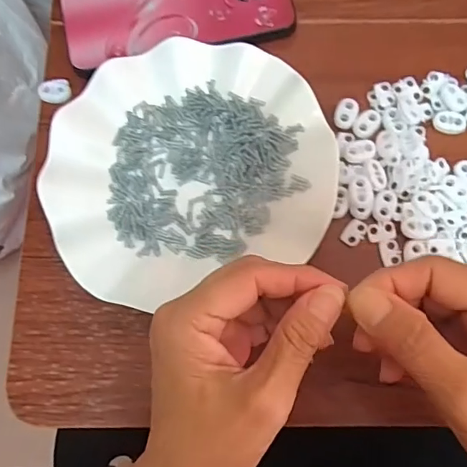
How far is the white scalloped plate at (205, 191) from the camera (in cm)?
32.6
